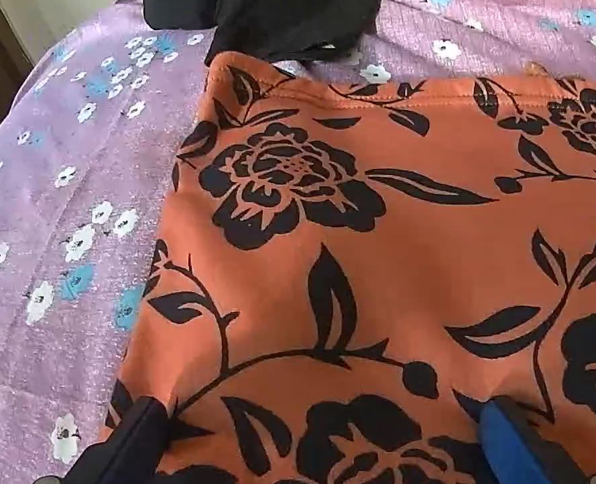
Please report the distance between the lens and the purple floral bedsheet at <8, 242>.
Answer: 9.9 inches
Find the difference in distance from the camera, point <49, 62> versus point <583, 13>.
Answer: 9.0 inches
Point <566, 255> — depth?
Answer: 4.8 inches
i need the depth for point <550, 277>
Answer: 4.6 inches
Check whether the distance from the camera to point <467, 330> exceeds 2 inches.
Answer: yes
